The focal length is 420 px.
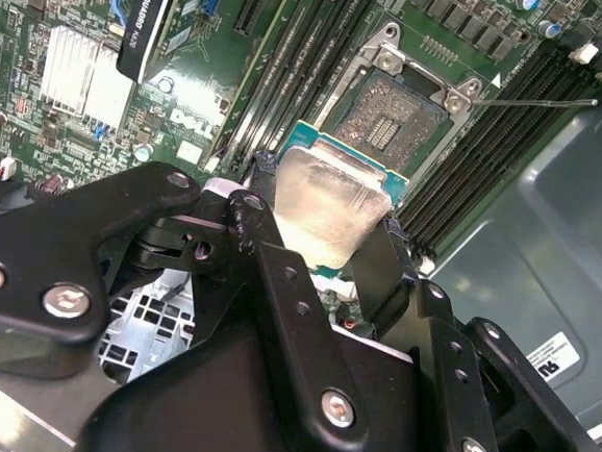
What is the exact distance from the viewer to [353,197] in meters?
0.144

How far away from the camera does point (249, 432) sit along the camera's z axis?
59 millimetres

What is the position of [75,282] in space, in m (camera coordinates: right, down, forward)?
(-0.035, 0.009, 0.063)

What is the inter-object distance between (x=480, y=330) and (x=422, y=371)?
32 mm

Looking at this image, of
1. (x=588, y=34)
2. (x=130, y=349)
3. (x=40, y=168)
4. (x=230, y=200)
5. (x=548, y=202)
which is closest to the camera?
(x=230, y=200)

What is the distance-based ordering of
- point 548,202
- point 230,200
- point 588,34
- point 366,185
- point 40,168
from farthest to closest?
1. point 40,168
2. point 548,202
3. point 588,34
4. point 366,185
5. point 230,200

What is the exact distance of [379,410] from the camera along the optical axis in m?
0.074

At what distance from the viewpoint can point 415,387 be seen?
8.5cm

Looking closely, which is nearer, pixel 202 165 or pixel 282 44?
pixel 282 44

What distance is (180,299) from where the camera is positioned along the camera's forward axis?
13.17 inches

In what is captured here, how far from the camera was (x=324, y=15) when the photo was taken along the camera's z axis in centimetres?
20.9

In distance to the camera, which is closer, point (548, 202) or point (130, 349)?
point (548, 202)

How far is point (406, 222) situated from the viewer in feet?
0.911

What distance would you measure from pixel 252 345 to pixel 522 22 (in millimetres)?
222

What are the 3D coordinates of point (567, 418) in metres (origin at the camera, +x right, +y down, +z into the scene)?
(0.059, 0.042, 0.090)

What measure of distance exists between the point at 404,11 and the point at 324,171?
4.81 inches

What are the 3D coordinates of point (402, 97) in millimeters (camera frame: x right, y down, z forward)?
(56, -71, 230)

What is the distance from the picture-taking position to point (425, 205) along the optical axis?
10.73 inches

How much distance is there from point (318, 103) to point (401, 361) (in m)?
0.175

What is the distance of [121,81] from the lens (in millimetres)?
221

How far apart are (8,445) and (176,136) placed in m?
0.212

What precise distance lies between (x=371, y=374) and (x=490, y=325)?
1.96 inches

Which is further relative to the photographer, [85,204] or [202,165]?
[202,165]
